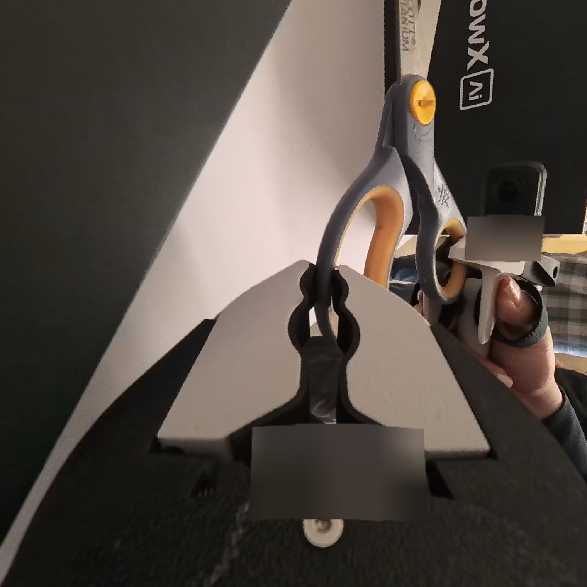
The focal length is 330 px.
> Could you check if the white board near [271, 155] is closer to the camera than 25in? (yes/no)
Yes
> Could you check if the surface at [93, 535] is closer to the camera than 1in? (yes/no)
No
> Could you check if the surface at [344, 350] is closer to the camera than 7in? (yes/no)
Yes
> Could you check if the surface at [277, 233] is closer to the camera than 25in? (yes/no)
Yes
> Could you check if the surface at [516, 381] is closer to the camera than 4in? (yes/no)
No
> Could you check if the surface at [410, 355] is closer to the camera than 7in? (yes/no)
Yes
